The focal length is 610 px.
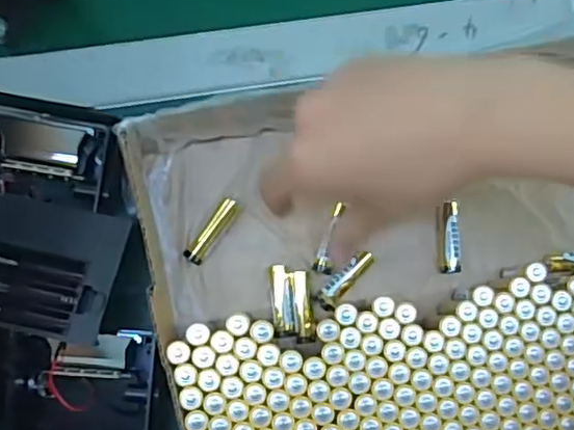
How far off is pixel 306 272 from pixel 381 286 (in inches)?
2.06

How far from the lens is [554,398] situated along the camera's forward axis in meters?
0.36

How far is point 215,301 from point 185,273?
0.089 feet

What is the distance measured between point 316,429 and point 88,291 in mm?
158

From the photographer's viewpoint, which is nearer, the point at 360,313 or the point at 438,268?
the point at 360,313

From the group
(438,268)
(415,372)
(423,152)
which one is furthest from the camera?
(438,268)

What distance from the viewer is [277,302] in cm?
40.6

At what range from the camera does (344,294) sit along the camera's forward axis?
1.349 ft

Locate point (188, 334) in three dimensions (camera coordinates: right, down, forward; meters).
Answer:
(-0.057, 0.073, 0.362)

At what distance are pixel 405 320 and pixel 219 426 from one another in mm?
129

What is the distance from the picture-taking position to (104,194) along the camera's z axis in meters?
0.39

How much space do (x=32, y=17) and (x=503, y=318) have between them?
14.31 inches

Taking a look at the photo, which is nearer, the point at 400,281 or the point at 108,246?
the point at 108,246

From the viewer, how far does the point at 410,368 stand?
0.36 meters

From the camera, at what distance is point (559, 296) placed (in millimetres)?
366

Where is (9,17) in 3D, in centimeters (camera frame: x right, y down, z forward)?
(-17.4, -12.2, 42.7)

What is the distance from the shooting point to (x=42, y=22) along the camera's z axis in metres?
0.45

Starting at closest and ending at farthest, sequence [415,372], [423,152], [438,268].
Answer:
[423,152], [415,372], [438,268]

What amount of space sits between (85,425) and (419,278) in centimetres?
24.1

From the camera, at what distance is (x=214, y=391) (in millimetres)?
359

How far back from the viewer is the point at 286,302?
1.333 feet

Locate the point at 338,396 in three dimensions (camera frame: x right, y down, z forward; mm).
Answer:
(32, 112, 360)
